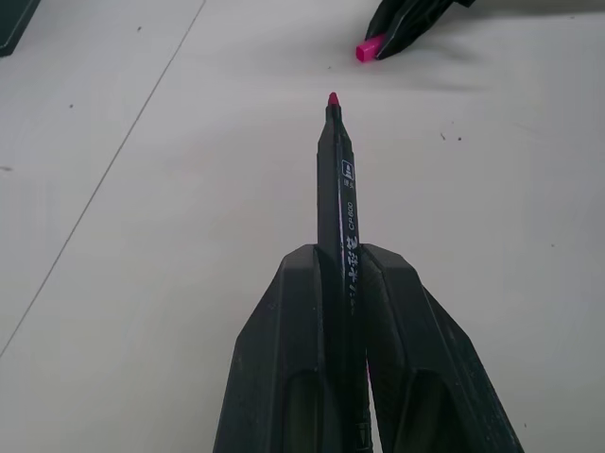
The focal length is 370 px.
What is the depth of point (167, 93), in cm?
29.9
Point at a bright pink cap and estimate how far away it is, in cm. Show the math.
Location: (366, 51)
Edges: (356, 56), (380, 44)
Span in pixels = sqrt((380 - 356)^2 + (56 - 44)^2) = 27 px
Actual span: about 1.7 cm
Depth = focal length * actual span / span in pixels = 370 * 1.7 / 27 = 23.3 cm
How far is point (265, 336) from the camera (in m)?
0.06
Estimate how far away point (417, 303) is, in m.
0.07
